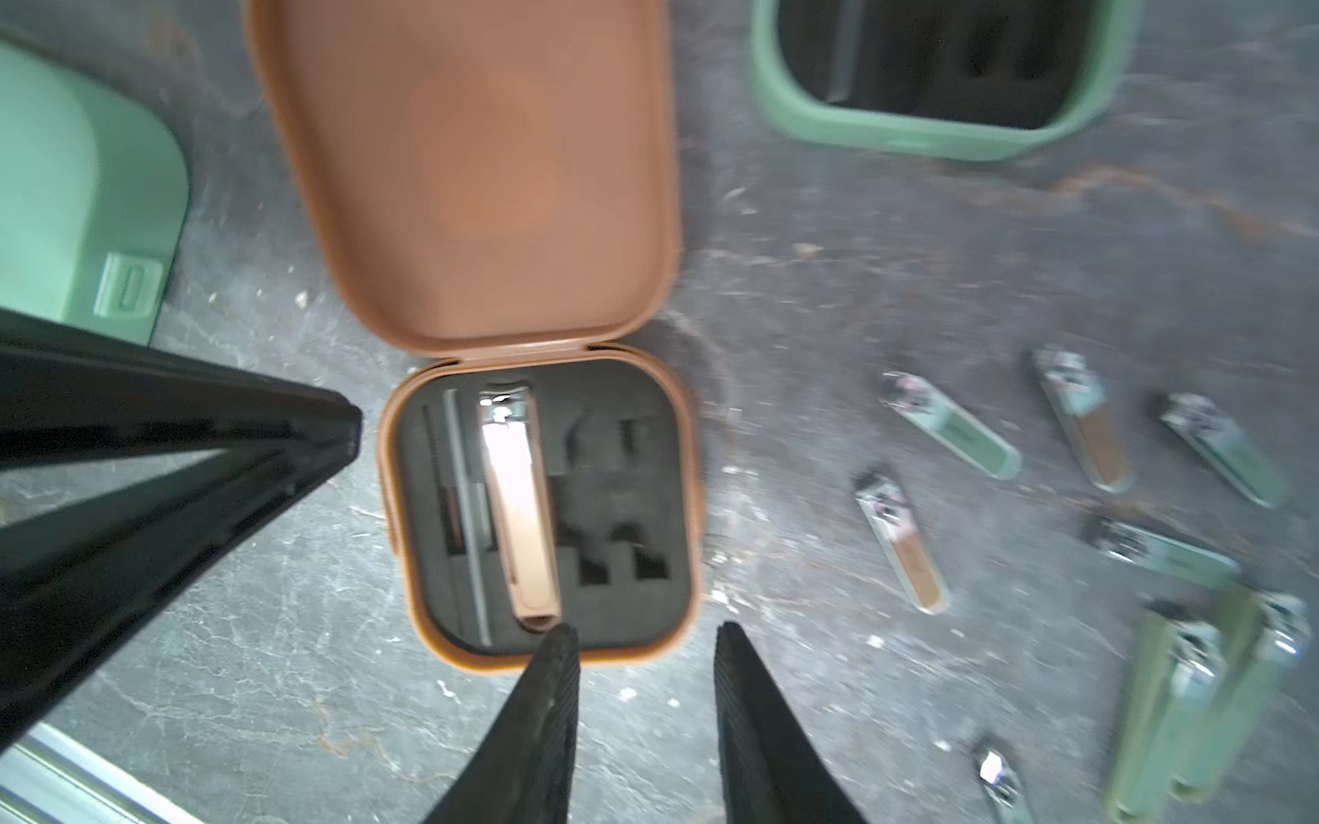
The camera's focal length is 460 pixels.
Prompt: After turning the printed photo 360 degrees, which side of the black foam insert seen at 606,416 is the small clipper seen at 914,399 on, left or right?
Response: right

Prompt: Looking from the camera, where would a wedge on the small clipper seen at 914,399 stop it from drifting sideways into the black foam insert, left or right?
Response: left

